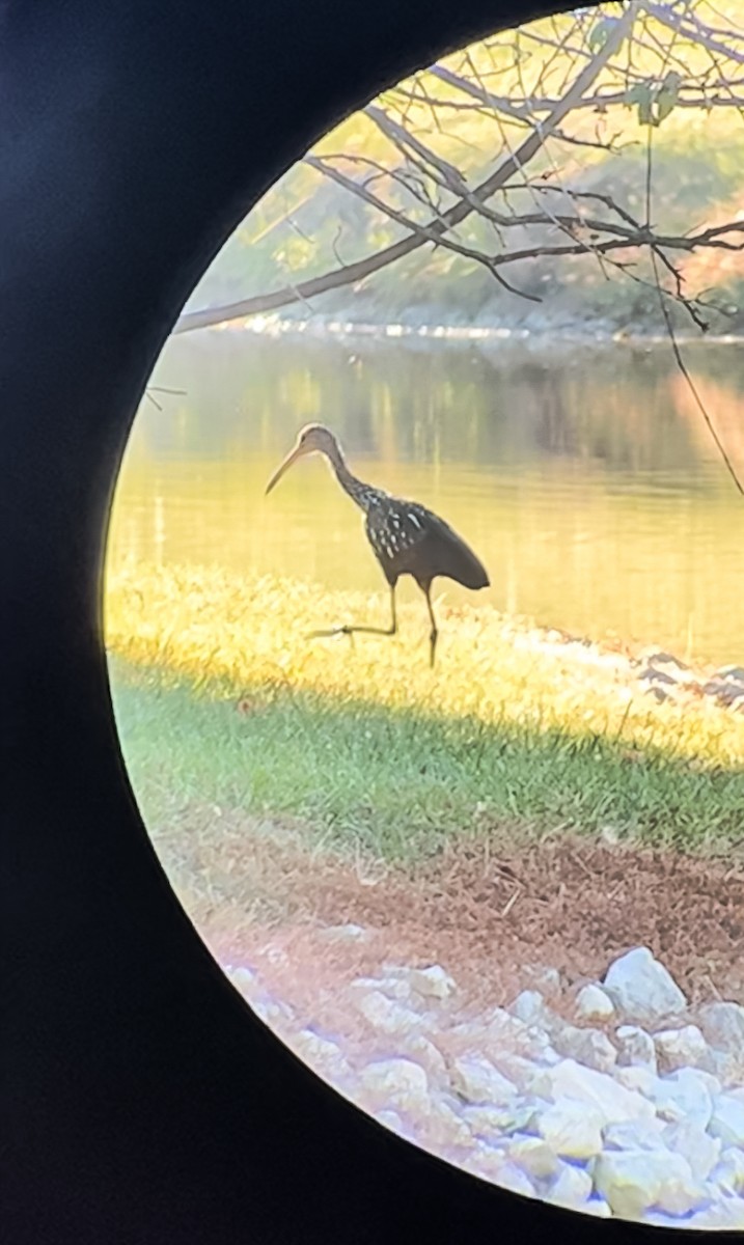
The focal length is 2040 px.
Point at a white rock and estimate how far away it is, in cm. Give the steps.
Location: (593, 1091)
Endpoints: (536, 1076), (654, 1112)
Apparent size = √((654 - 536)² + (1112 - 1076)²) = 123 px
Actual size ≈ 23.8 cm
Distance from the camera = focal length × actual size / apparent size = 2040 × 23.8 / 123 = 394.7 cm
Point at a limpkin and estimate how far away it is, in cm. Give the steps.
Location: (393, 533)
Endpoints: (299, 434), (470, 587)
Apparent size = √((470 - 299)² + (587 - 434)²) = 229 px
Actual size ≈ 45.2 cm
Distance from the camera = focal length × actual size / apparent size = 2040 × 45.2 / 229 = 402.7 cm
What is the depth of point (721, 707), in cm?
398.3
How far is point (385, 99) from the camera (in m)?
3.980
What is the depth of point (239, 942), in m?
4.024
